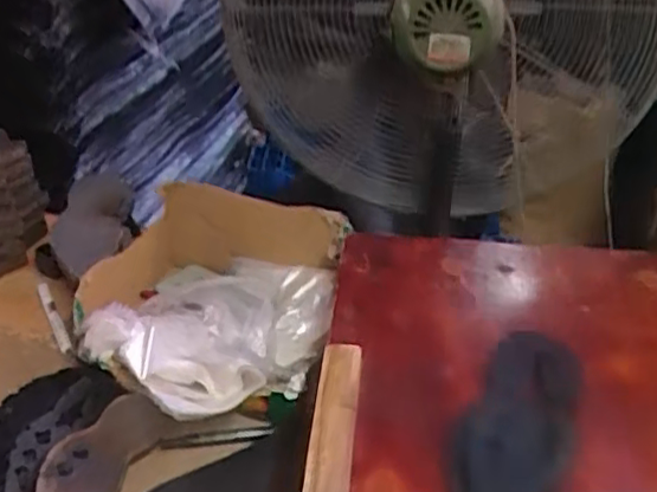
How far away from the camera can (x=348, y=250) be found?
85.5cm

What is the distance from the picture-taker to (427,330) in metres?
0.768

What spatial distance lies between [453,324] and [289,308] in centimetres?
25.3

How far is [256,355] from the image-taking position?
811 mm

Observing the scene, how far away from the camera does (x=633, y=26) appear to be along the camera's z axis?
3.267 feet

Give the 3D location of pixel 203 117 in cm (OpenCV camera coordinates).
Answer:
(-32.1, -32.9, 192.2)

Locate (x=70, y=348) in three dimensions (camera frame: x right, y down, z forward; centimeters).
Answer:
(-32.1, 12.7, 93.3)

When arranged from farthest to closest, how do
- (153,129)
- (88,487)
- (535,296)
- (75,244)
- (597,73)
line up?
(153,129) > (597,73) > (75,244) > (535,296) > (88,487)

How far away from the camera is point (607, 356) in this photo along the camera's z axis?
0.730 m

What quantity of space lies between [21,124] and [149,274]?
0.486 metres

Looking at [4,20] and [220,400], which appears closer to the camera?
[220,400]

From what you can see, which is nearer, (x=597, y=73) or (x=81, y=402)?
(x=81, y=402)

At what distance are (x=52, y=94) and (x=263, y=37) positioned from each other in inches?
25.87

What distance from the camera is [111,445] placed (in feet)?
2.496

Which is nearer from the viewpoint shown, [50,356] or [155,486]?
[155,486]

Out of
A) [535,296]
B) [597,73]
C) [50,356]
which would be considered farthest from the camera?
[597,73]

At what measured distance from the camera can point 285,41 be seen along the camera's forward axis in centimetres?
171.5

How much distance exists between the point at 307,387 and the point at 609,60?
0.745 metres

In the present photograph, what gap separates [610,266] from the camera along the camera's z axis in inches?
32.25

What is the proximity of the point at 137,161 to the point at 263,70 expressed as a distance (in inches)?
17.44

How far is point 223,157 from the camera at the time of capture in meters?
2.129

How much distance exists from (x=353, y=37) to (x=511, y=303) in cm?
64.8

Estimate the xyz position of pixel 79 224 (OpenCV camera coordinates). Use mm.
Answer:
(-371, -33, 1121)
